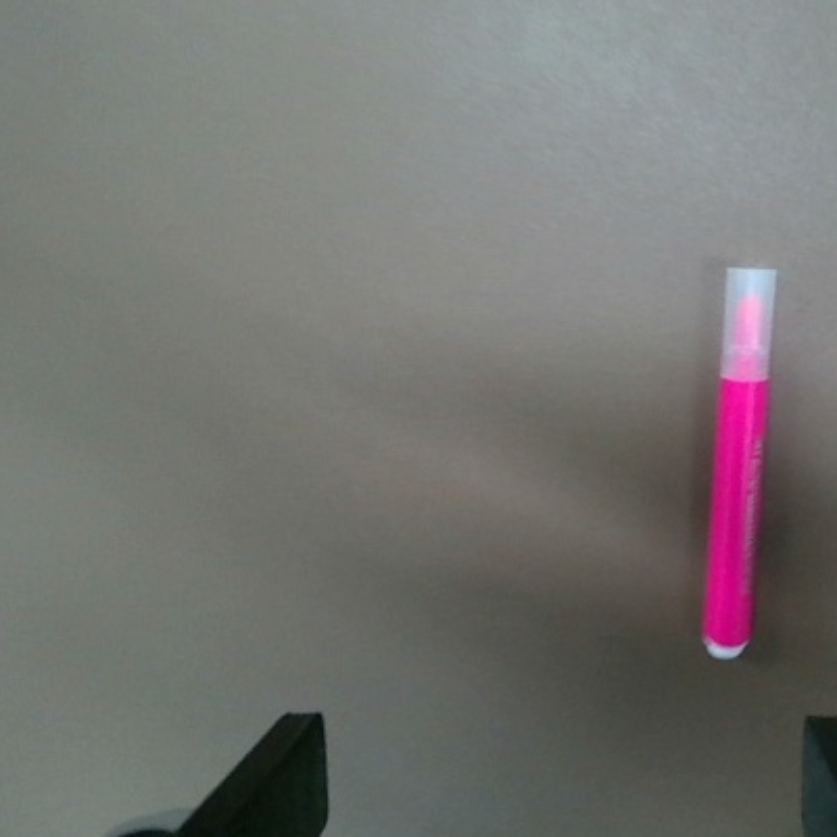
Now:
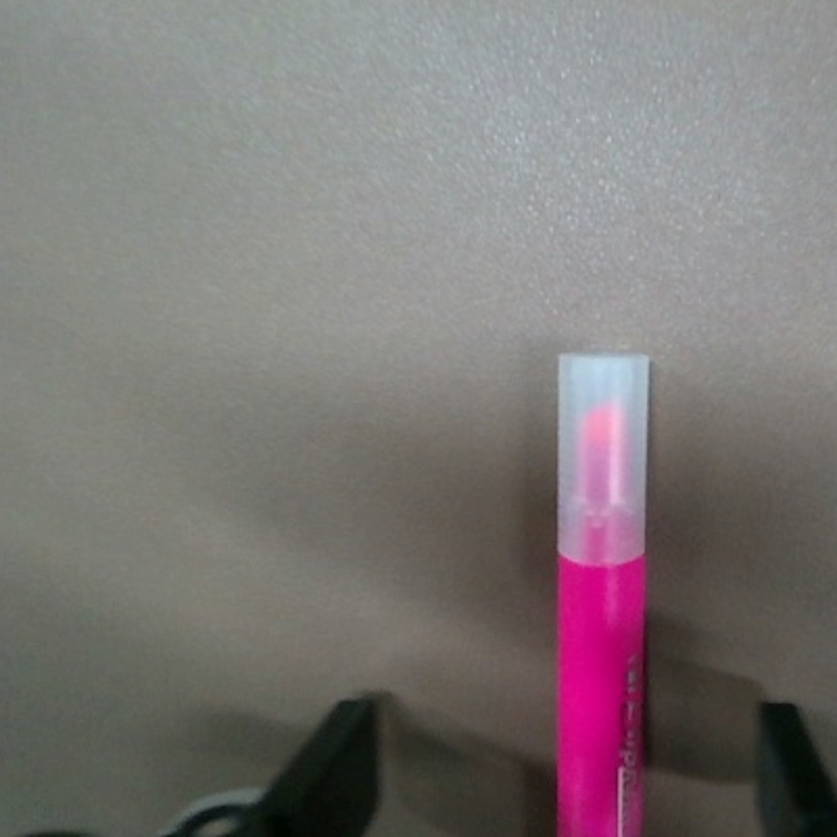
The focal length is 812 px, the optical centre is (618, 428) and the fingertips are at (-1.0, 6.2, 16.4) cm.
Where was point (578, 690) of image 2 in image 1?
[727, 452]
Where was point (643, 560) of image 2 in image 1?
[770, 384]
